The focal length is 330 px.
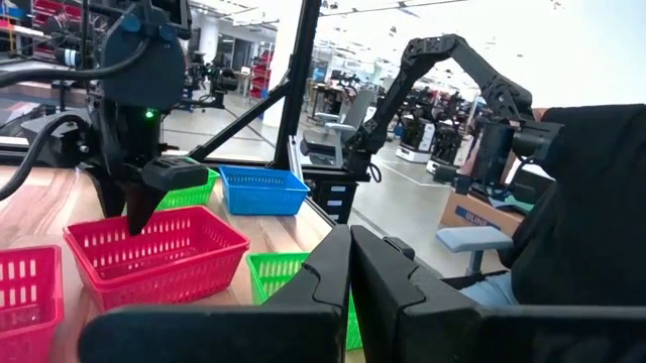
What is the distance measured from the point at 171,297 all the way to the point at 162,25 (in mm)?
256

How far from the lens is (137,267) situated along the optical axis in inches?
15.35

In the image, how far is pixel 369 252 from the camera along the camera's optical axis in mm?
82

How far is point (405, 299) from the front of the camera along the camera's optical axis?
0.198 feet

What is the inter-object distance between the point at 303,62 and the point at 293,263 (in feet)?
1.637

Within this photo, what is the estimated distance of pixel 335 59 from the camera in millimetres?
4332

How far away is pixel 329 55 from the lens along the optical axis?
4315mm

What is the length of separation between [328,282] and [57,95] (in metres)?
1.959

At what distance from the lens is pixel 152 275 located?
30.1 centimetres

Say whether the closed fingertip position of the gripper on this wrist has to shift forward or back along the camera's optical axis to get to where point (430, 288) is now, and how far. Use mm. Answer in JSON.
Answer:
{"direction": "back", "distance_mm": 45}

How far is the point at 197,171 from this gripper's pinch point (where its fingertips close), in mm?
259

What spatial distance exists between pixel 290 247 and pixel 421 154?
384.0 centimetres

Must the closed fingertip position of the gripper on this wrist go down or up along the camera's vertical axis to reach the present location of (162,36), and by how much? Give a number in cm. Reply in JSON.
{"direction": "up", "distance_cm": 14.1}

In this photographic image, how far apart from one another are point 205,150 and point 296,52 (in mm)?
298

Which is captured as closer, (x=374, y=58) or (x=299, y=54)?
(x=299, y=54)

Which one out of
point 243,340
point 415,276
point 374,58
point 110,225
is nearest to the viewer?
point 243,340

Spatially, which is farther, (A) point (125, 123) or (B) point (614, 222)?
(B) point (614, 222)

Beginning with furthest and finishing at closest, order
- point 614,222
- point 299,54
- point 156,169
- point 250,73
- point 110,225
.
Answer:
point 250,73
point 299,54
point 614,222
point 110,225
point 156,169

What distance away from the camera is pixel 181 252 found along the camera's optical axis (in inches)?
17.10

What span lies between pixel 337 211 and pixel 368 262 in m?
0.948

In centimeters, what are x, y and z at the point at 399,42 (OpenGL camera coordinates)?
(96.2, 183.9, -423.3)

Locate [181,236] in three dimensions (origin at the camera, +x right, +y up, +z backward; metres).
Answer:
(-0.190, -0.069, -0.430)

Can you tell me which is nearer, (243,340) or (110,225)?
(243,340)

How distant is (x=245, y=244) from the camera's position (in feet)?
1.223

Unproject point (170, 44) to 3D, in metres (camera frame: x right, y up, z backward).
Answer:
(-0.130, 0.117, -0.273)

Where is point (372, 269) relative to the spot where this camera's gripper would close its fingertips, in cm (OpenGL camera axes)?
(0.1, -0.1, 3.4)

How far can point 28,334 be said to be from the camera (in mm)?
225
